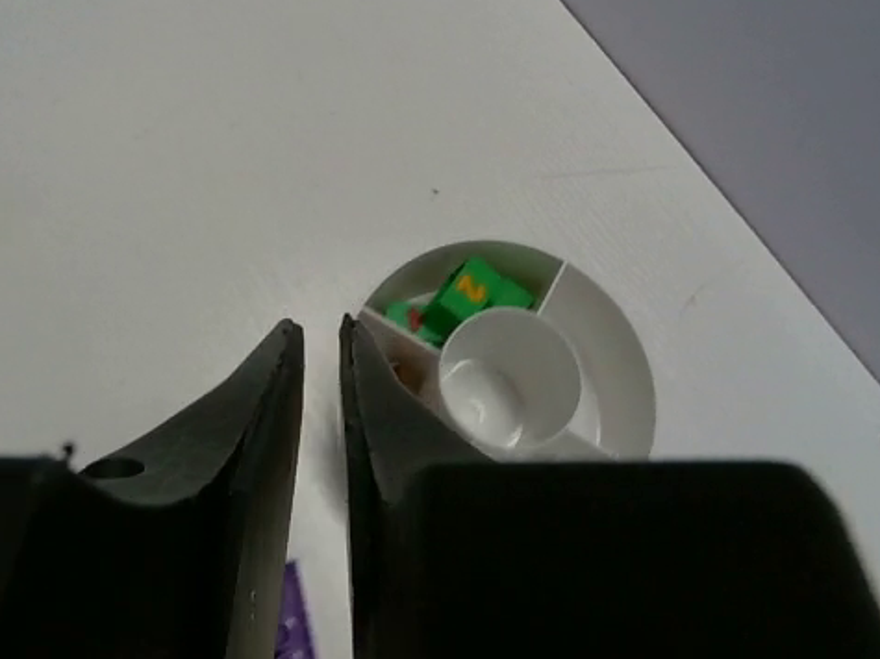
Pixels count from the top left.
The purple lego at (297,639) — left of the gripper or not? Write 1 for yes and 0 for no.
1
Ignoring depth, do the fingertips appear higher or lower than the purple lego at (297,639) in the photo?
higher
